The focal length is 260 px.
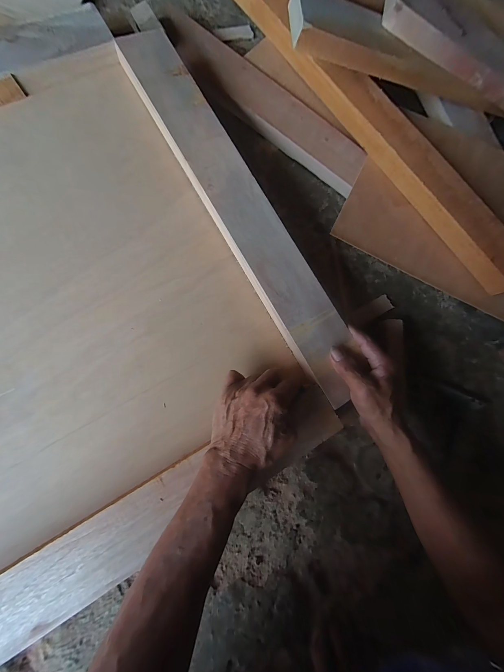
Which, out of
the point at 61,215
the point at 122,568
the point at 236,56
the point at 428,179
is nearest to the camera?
the point at 122,568

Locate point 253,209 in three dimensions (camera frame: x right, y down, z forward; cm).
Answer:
(0.1, -18.4, 37.5)

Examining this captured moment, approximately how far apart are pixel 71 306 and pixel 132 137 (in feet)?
0.93

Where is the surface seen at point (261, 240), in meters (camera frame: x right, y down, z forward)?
(0.013, -0.137, 0.371)

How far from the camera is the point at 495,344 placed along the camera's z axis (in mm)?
479

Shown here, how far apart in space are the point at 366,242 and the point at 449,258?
14.5 centimetres

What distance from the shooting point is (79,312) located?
0.36m

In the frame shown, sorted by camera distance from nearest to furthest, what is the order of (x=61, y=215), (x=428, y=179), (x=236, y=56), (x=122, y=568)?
(x=122, y=568)
(x=61, y=215)
(x=428, y=179)
(x=236, y=56)

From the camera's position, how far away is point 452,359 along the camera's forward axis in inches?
18.58

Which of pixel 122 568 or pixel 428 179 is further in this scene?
pixel 428 179

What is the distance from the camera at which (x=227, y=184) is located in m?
0.38

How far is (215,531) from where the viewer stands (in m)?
0.25

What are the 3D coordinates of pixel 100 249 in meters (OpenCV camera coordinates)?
(-0.223, -0.127, 0.380)

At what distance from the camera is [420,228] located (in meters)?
0.45

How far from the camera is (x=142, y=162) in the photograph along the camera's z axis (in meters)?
0.41

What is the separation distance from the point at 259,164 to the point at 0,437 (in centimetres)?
57.9

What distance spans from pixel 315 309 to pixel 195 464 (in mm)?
257

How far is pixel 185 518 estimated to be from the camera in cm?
25.4

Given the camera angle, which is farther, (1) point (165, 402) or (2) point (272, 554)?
(2) point (272, 554)

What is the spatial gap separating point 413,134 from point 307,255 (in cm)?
25.5

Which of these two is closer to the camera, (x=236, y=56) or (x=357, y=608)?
(x=357, y=608)

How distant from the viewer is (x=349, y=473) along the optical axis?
0.43m

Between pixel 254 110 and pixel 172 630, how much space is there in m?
0.70
